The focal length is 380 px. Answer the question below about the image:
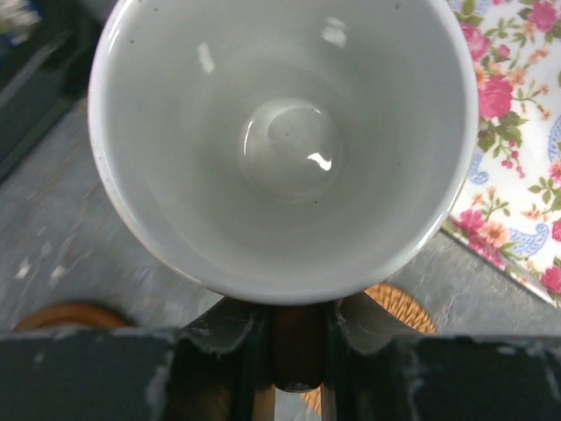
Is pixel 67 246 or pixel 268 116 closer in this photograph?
pixel 268 116

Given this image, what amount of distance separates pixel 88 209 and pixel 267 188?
18.1 cm

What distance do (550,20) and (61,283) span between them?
1.179 feet

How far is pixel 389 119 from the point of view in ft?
0.33

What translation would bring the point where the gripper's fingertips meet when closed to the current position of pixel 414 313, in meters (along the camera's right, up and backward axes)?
(0.078, -0.047, -0.087)

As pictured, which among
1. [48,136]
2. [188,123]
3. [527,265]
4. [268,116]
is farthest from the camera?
[48,136]

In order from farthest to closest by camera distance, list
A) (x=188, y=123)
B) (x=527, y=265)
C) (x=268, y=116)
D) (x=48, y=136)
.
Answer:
(x=48, y=136) → (x=527, y=265) → (x=268, y=116) → (x=188, y=123)

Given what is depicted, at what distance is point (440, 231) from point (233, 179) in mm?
165

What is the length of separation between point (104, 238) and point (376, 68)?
225 millimetres

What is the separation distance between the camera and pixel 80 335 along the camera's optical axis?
36mm

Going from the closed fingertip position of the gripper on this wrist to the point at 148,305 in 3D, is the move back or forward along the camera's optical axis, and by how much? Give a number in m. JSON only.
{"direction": "forward", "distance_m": 0.112}

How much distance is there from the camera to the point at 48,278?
0.879ft

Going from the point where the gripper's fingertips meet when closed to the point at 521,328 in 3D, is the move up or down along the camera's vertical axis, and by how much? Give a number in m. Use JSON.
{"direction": "down", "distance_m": 0.057}

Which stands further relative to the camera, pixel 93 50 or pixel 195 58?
pixel 93 50

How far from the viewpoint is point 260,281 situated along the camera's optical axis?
81 mm

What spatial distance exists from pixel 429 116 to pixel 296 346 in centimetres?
6.1

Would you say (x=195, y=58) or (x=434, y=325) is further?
(x=434, y=325)

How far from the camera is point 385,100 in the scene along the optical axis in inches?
3.99

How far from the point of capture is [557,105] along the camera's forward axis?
22.2 centimetres

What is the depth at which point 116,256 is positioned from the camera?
10.32 inches

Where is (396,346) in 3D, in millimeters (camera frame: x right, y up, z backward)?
(10, -12, -33)

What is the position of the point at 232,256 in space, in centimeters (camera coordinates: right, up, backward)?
(-1.1, -1.1, -8.9)

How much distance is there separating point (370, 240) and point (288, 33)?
6.1 centimetres

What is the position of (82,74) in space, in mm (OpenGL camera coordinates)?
(-121, 83, -239)

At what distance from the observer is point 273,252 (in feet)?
0.31

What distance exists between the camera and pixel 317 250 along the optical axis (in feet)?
0.30

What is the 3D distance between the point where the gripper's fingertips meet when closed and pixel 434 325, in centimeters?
14.0
